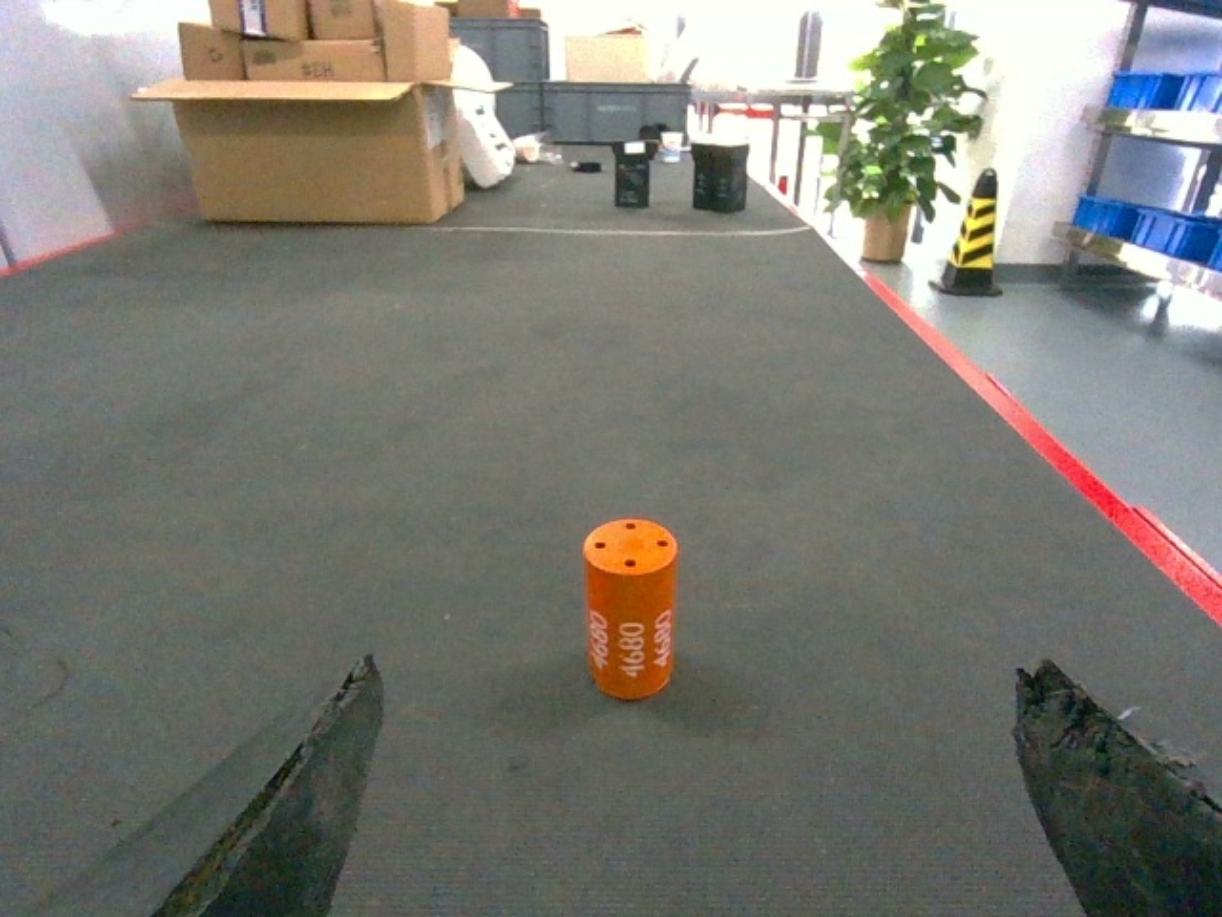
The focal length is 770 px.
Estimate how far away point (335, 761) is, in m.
0.084
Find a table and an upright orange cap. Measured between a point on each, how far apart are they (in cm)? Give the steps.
Table: at (573, 383), depth ≈ 75.5 cm
Upright orange cap: at (631, 608), depth ≈ 34.8 cm
Difference across the image ≈ 16.0 cm
Depth difference = 75.5 − 34.8 = 40.7 cm
Total distance = √(difference across the image² + depth difference²) = √(16.0² + 40.7²) = 43.7 cm
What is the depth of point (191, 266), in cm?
116.1
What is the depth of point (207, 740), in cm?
35.0
